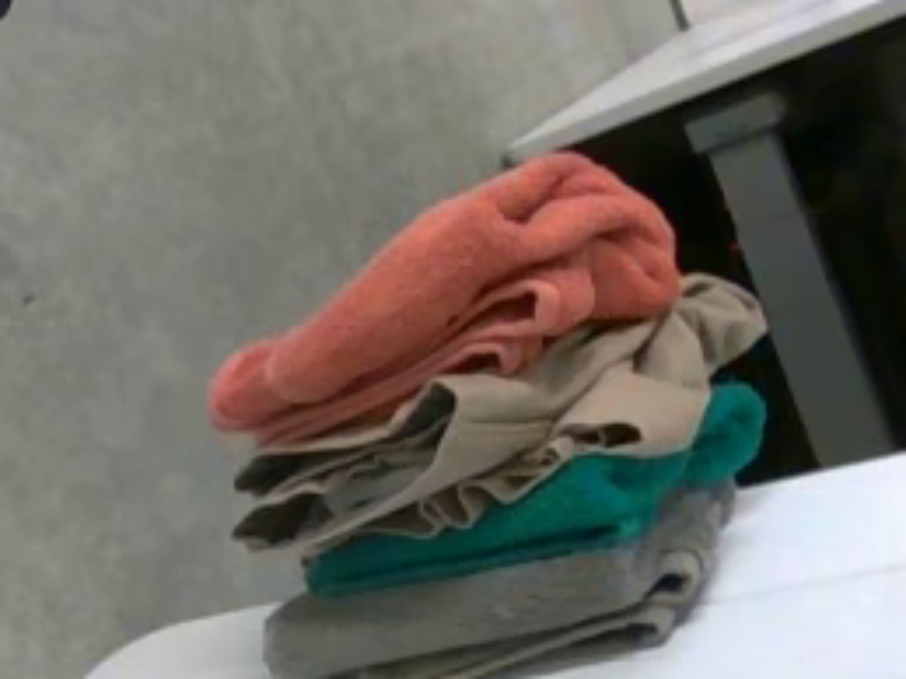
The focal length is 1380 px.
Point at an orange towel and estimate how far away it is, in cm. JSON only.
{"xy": [543, 250], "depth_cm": 61.2}
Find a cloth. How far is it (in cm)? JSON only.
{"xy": [599, 505], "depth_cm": 58.3}
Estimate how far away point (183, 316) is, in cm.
112.4
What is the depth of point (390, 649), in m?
0.646
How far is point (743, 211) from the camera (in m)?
1.717
